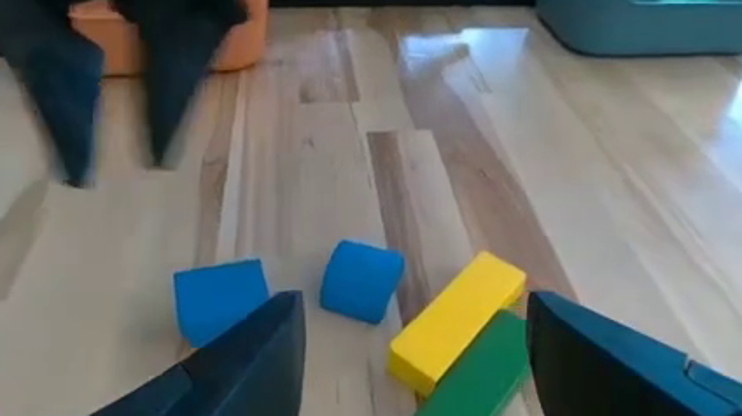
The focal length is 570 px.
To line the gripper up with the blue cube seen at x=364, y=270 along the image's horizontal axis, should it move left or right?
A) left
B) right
A
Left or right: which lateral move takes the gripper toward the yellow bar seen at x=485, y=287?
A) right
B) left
A
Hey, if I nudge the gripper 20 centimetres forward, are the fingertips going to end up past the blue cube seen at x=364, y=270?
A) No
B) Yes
B
